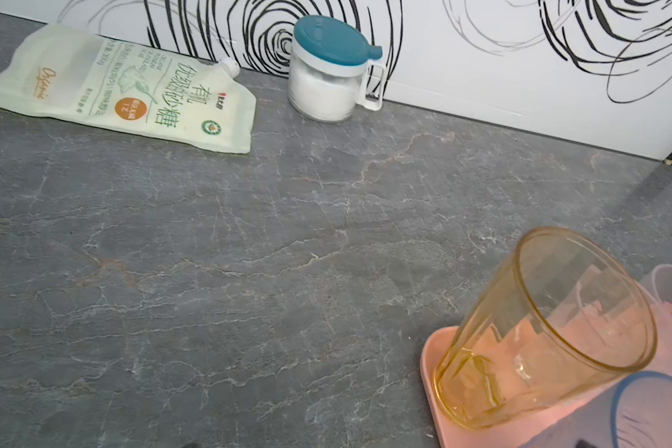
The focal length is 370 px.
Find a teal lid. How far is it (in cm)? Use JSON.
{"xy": [328, 38], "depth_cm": 40.4}
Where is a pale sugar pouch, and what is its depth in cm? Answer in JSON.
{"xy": [79, 78], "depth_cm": 35.1}
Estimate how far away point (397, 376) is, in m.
0.291
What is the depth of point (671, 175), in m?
0.691
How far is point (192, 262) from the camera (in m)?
0.292
